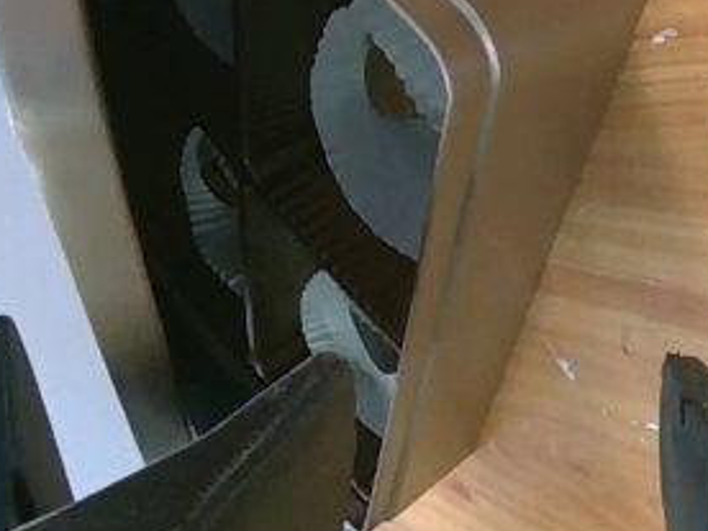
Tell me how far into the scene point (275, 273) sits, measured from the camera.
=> 0.486 m
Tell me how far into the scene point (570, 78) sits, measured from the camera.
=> 0.261 m
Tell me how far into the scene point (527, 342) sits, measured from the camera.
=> 0.407 m
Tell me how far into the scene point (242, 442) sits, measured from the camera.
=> 0.110 m
